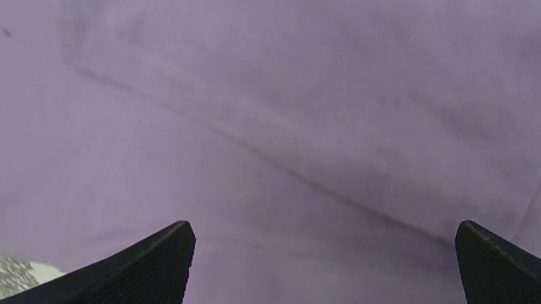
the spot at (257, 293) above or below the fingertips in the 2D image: below
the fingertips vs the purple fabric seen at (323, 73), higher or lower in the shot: lower
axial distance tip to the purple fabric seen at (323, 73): 5.7 centimetres
